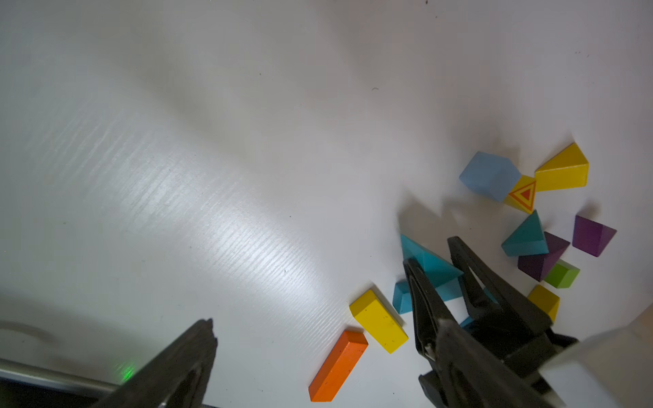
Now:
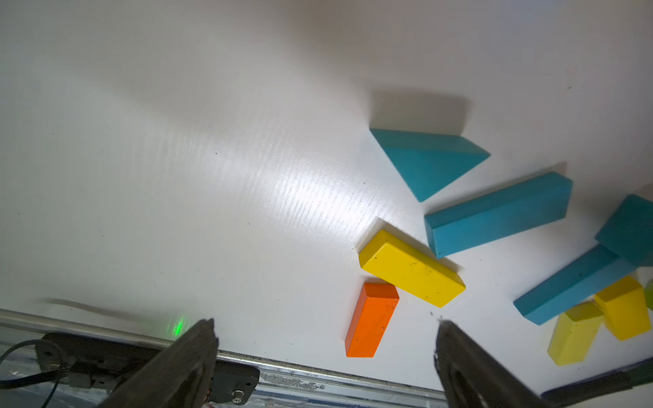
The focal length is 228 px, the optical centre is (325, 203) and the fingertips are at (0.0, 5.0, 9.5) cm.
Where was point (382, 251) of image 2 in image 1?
[371, 305]
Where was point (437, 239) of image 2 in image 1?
[402, 301]
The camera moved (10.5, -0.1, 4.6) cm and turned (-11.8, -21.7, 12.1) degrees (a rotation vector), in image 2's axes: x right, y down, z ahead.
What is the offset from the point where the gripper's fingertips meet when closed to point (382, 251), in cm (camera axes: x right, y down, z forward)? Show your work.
Same point in image 1: (371, 305)
Lens distortion: small
With the camera's turn undone = (371, 305) rotated by (11.8, 21.7, -12.1) degrees = (485, 243)
Shift in x = 485 - 382 = 103 px
Pixels from centre = 485 - 325 = 160 px
Depth = (focal length * move right - pixels from centre * move ahead) / shift = (228 * 10.5 - 160 * 4.6) / 103 = (2394 - 736) / 103 = 1658 / 103 = 16.1 cm
Right of the camera ≈ 4.0 cm
Down from the camera ≈ 3.1 cm
Offset = (right, down, depth) - fingertips = (4.0, 3.1, 16.1) - (0.0, 5.0, 9.5) = (4.0, -1.9, 6.6) cm
Would closing now pinch that exact spot? no
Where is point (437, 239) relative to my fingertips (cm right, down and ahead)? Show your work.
Same point in image 1: (402, 301)
Lens distortion: small
With the camera's turn undone = (402, 301) rotated by (11.8, 21.7, -12.1) degrees = (528, 235)
Shift in x = 528 - 437 = 91 px
Pixels from centre = 528 - 325 = 203 px
Depth = (focal length * move right - pixels from centre * move ahead) / shift = (228 * 10.5 - 203 * 4.6) / 91 = (2394 - 933.8) / 91 = 1460.2 / 91 = 16.0 cm
Right of the camera ≈ 7.8 cm
Down from the camera ≈ 2.3 cm
Offset = (right, down, depth) - fingertips = (7.8, 2.3, 16.0) - (0.0, 5.0, 9.5) = (7.8, -2.7, 6.5) cm
Would closing now pinch that exact spot? no
